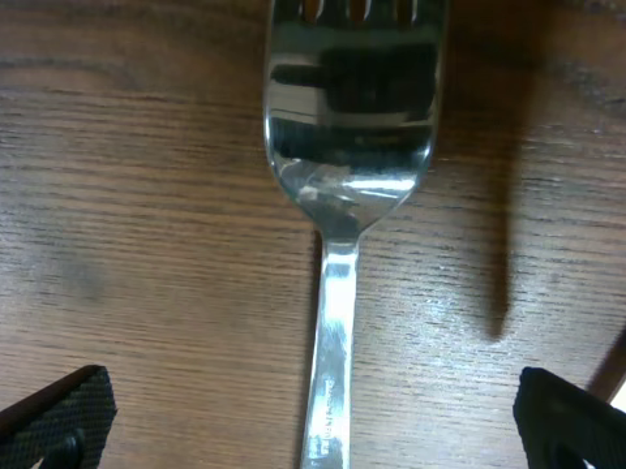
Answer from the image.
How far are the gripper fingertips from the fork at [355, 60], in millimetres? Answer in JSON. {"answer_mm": 69}
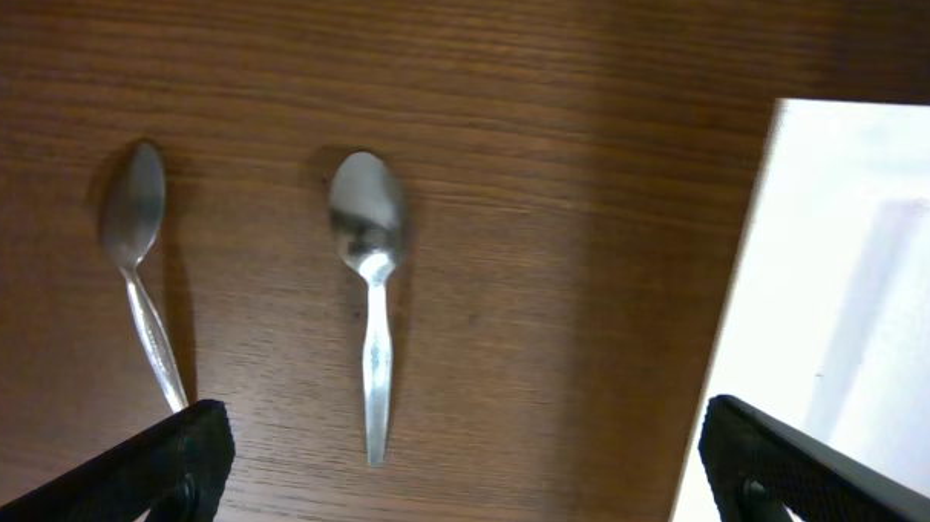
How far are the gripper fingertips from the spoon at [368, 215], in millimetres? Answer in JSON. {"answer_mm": 104}
